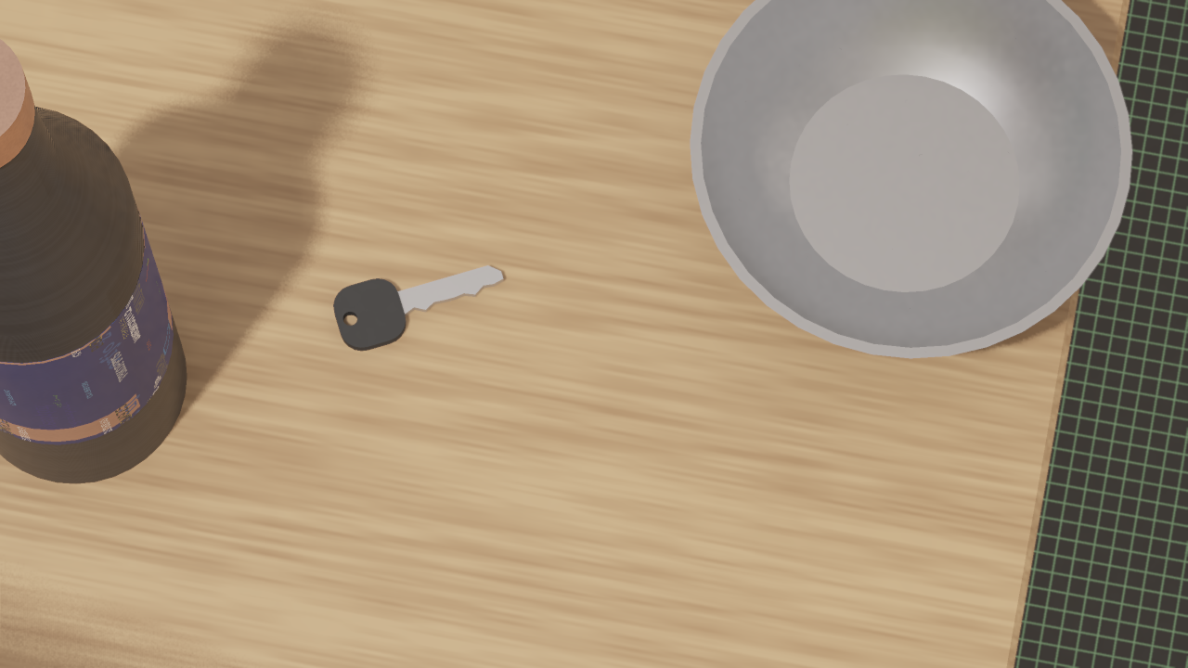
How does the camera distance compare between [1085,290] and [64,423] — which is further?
[1085,290]

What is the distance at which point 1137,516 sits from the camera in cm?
210.1

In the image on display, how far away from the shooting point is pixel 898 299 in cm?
123.7

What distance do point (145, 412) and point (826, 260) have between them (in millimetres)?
194

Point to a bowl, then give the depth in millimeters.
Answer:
(910, 165), 1250 millimeters

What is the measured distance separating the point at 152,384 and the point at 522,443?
0.11m

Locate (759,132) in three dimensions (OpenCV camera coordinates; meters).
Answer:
(0.046, -0.056, 1.245)

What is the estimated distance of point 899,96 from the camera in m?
1.26

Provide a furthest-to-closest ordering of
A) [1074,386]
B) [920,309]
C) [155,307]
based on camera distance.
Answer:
1. [1074,386]
2. [920,309]
3. [155,307]

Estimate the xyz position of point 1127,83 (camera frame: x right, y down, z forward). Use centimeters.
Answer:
(25.7, -12.1, 216.4)

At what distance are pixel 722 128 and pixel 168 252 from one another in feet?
0.52

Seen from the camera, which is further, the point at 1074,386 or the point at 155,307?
the point at 1074,386

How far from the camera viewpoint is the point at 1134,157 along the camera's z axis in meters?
2.15

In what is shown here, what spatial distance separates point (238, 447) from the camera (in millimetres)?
1232

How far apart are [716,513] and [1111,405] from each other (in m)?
0.92

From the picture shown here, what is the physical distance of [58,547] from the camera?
4.014 ft

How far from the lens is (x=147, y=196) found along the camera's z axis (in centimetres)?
125.3

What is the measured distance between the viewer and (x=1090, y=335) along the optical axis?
212.7cm
